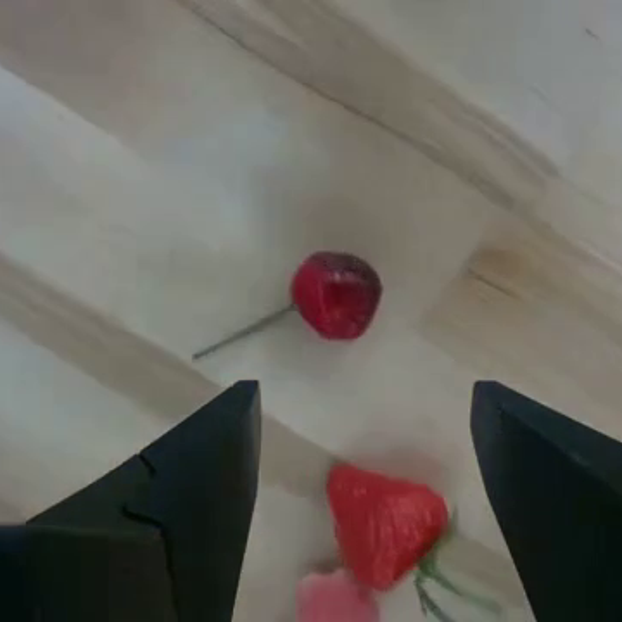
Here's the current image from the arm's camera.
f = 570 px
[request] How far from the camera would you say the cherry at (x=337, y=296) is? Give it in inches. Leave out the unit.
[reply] 5.3
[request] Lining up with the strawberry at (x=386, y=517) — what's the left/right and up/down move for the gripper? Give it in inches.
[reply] right: 0.2; down: 1.9
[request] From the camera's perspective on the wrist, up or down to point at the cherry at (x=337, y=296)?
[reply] up
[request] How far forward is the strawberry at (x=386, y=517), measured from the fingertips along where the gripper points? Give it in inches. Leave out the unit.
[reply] 0.9
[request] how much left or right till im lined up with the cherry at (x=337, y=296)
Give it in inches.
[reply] left: 0.3
